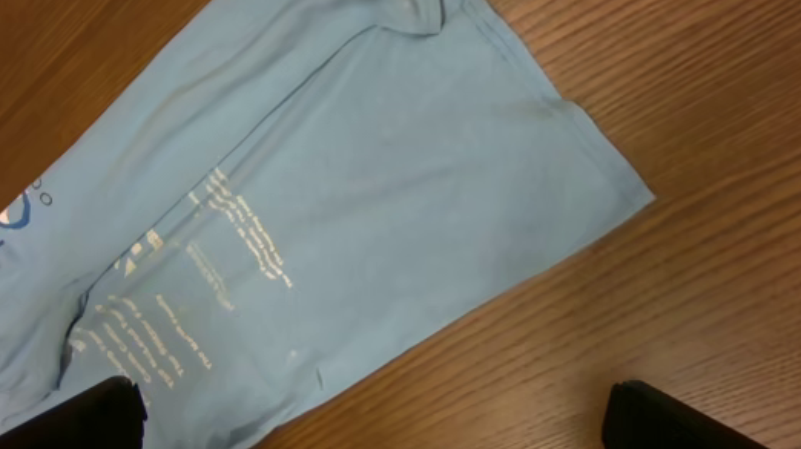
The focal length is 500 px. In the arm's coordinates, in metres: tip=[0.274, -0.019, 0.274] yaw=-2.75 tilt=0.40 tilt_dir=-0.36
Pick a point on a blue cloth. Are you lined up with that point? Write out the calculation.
Blue cloth: pixel (341, 169)
Going straight down, the gripper lands at: (489, 212)
Offset right in the image ≈ -0.116 m
Offset up in the image ≈ 0.029 m
Image right, in the arm's axes = (cos(yaw), sin(yaw)) = (cos(-2.75), sin(-2.75)) = (-0.924, -0.382)
Image up, in the arm's axes = (-sin(yaw), cos(yaw)) = (0.382, -0.924)
Move = offset right * image right + offset up * image up = -0.116 * (-0.924, -0.382) + 0.029 * (0.382, -0.924) = (0.118, 0.018) m
Target = tip + move = (0.274, -0.019) + (0.118, 0.018) = (0.392, -0.001) m
Length of the move = sqrt(0.118^2 + 0.018^2) = 0.119 m
Lined up (within 0.02 m)? 0.119 >= 0.02, so no
